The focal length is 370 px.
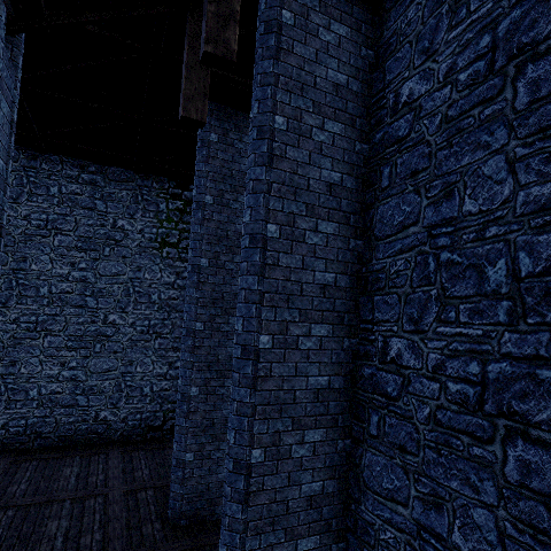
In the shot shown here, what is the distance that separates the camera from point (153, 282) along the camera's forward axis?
14201 millimetres

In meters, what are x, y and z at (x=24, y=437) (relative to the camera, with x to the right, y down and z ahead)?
(-8.25, 5.39, 12.18)

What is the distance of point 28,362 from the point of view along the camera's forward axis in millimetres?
12428

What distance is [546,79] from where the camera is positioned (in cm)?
336

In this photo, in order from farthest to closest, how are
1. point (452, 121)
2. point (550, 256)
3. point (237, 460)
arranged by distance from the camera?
point (237, 460) → point (452, 121) → point (550, 256)

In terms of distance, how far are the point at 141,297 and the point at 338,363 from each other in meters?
10.5

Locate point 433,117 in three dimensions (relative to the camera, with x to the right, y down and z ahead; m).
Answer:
(1.97, -1.94, 4.61)

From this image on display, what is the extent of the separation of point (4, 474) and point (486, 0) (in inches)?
567

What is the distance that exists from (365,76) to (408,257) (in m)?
3.10

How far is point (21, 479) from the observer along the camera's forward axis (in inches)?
394

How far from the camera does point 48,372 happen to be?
1262 cm

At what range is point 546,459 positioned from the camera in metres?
2.88

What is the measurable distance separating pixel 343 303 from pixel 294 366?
1204mm

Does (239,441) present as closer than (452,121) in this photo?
No

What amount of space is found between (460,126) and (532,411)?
3099 mm

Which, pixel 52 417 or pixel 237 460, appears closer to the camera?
pixel 237 460

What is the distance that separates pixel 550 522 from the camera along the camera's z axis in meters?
2.78

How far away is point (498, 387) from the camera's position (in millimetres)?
3348

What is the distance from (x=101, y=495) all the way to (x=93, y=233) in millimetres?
8517

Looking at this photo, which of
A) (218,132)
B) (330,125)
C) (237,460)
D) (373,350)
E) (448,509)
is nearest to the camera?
(448,509)

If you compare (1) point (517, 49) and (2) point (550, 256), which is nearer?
(2) point (550, 256)

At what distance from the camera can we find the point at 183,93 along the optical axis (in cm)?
554

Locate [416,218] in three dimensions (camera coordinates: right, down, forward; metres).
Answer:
(1.80, -0.71, 4.66)
